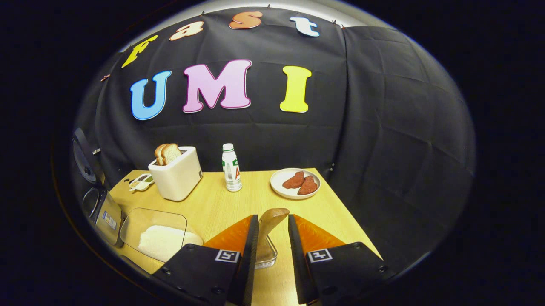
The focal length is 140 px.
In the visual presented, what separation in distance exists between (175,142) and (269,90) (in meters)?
0.590

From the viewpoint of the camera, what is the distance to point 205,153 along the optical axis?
2.179 ft

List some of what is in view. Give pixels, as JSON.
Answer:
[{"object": "holder", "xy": [265, 255]}, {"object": "spoon", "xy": [269, 225]}]

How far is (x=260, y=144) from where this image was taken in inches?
28.21

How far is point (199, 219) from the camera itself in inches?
13.40

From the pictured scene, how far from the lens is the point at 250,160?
73.9 cm

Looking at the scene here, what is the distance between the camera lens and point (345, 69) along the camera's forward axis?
62.4 centimetres

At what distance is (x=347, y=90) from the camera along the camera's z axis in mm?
687

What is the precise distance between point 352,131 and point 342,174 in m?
0.317

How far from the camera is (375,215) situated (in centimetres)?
54.5

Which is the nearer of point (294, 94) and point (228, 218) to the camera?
point (228, 218)

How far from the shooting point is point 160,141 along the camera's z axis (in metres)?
0.567

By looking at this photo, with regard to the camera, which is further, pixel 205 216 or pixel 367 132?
pixel 367 132

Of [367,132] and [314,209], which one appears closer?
[314,209]

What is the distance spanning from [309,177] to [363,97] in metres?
0.633

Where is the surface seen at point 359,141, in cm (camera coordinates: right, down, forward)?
(51.0, -10.0, 67.9)

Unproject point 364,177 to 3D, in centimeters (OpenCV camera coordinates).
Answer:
(53.1, 13.7, 65.7)

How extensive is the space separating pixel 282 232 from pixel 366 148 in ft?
2.183
